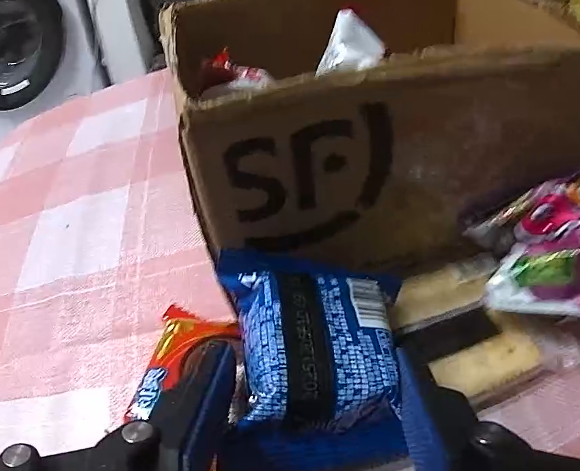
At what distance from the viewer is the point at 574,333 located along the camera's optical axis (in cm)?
18.2

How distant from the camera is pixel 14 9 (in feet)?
4.275

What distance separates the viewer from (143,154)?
1.258ft

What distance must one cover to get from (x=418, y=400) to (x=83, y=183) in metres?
0.368

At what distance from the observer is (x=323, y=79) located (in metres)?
0.142

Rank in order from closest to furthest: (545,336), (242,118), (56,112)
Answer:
(242,118)
(545,336)
(56,112)

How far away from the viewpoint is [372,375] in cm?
14.1

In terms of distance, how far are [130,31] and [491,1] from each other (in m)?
1.602

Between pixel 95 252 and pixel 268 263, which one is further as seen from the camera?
pixel 95 252

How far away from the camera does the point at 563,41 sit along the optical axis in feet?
0.702

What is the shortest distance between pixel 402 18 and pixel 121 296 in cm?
30.2

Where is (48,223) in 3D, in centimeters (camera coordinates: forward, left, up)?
(32.6, 21.3, 1.2)

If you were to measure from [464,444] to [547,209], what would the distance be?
0.144 meters

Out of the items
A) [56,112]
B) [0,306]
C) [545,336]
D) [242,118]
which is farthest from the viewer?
[56,112]

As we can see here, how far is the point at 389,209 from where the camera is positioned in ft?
0.612

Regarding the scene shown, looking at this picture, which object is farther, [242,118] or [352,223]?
[352,223]

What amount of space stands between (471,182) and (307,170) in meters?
0.085

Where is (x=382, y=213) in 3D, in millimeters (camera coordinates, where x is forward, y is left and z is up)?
(188, -42, 10)

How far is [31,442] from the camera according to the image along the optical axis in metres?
0.183

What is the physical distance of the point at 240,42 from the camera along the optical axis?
0.959ft

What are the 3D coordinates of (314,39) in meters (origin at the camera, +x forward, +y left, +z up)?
(0.305, -0.018, 0.154)

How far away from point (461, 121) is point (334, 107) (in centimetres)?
5.9

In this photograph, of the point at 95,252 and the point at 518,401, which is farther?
the point at 95,252
